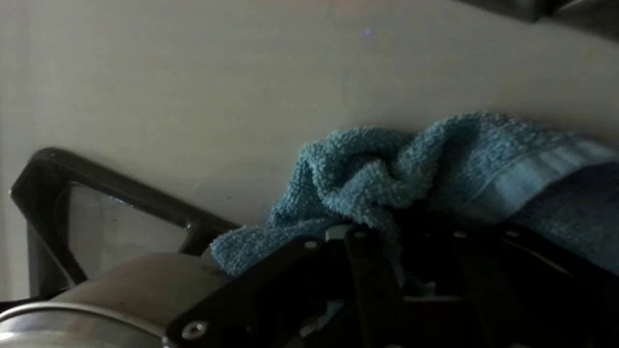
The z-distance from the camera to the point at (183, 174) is 0.20 meters.
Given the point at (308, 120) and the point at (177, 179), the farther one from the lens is the point at (177, 179).
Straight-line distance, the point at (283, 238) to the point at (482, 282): 0.08 meters.
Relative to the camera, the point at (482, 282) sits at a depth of 0.09 meters.
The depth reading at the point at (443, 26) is 0.15 meters.
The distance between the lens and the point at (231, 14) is 0.16 meters.
